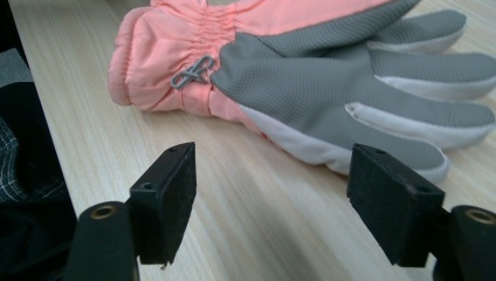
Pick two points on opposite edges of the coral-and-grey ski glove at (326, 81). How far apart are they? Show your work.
Real size ≈ 20.5 cm
Opposite edges: (111, 63), (482, 95)
Size in the image = √((482 − 111)² + (95 − 63)²) = 372 px
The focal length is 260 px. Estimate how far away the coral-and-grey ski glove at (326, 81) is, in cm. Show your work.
Depth = focal length × real size ÷ size in the image = 260 × 20.5 ÷ 372 = 14.3 cm
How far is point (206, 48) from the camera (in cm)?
14.7
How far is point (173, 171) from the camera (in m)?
0.077
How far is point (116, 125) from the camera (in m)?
0.175
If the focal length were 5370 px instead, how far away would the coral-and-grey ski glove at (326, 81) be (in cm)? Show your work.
Depth = focal length × real size ÷ size in the image = 5370 × 20.5 ÷ 372 = 295.9 cm
